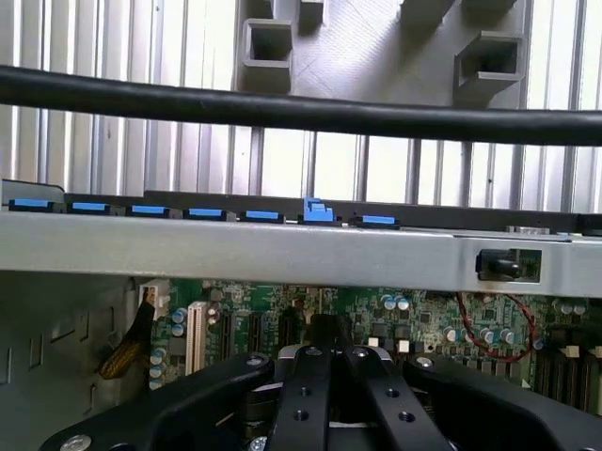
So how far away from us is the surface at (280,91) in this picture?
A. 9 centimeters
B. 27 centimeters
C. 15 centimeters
B.
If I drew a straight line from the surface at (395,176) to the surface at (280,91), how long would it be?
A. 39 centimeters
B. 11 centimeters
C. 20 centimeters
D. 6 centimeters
B.
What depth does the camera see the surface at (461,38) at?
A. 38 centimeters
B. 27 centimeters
B.
